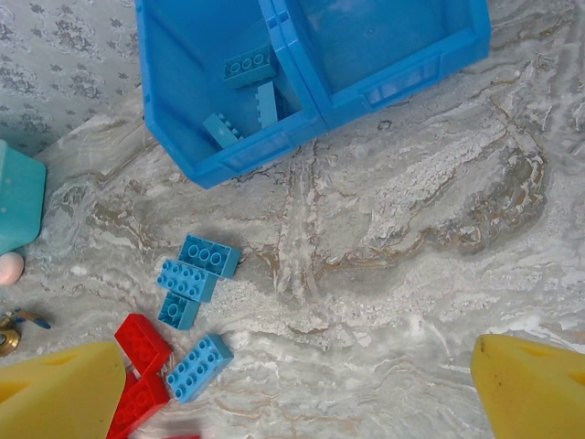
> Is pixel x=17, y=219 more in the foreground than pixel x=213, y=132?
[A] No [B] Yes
A
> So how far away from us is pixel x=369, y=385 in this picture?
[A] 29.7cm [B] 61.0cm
A
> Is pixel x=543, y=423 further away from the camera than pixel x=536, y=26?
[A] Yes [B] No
B
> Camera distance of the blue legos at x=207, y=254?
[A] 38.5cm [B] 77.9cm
A
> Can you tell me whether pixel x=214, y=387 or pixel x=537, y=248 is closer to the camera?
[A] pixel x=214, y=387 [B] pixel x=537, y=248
B
